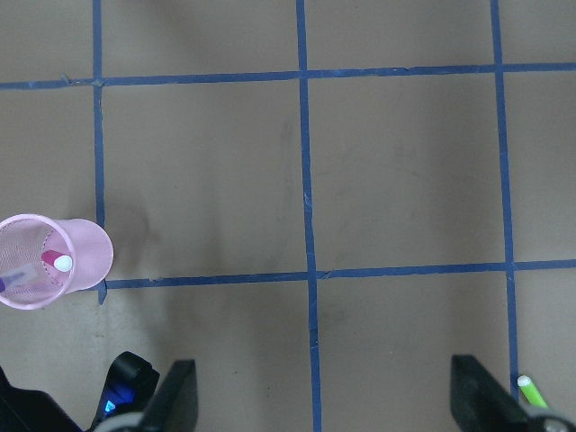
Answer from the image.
Query: Estimate the camera's range to point (x=506, y=289). Use millimetres. Roughly is fine.
Result: 499 mm, roughly.
Query: distance camera point (x=481, y=120)
Use millimetres. Roughly is fine.
Result: Its depth is about 501 mm.
Query: What's the distance between point (x=424, y=37) and point (x=506, y=289) in millimetres? Roughly is fine.
Result: Just about 317 mm.
Query: If I'm looking through this camera, how far away is point (x=424, y=37) in millimetres? Roughly is fine.
Result: Depth: 501 mm.
Query: What is the distance between the camera and point (x=67, y=54) in millimetres? Roughly is fine.
Result: Approximately 492 mm.
